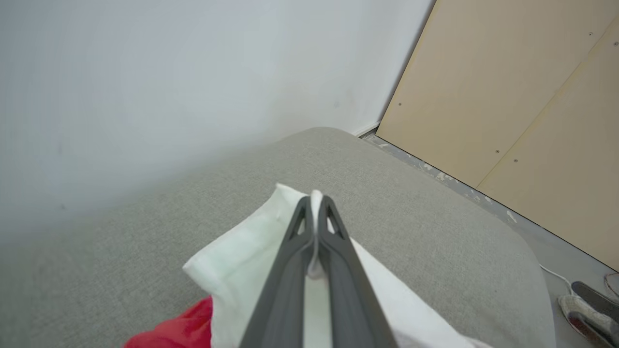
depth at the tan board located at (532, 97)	32 inches.
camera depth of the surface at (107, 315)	7 inches.
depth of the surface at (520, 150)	36 inches.
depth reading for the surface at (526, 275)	13 inches.
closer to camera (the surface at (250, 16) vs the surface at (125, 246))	The surface at (125, 246).
